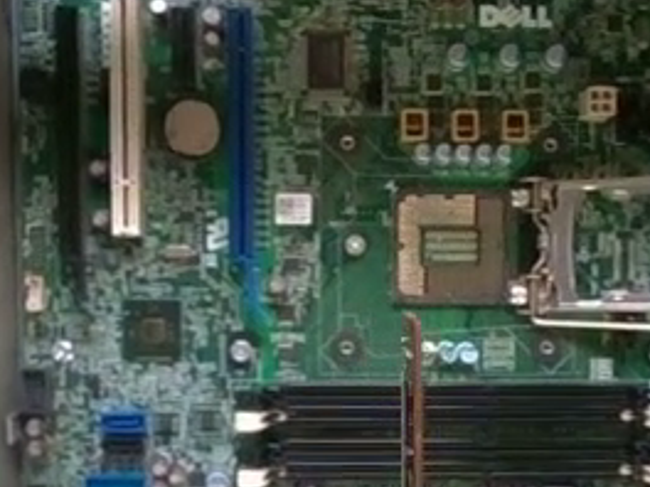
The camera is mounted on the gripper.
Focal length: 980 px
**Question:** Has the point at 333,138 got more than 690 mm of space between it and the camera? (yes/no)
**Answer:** No

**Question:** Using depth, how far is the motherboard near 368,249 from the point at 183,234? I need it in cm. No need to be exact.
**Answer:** Around 7 cm

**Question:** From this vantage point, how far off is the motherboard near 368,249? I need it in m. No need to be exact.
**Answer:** Around 0.36 m

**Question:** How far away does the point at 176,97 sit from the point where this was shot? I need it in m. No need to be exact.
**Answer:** Around 0.36 m

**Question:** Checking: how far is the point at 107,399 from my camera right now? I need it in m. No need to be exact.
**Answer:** Around 0.36 m

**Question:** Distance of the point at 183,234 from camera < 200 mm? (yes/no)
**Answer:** No

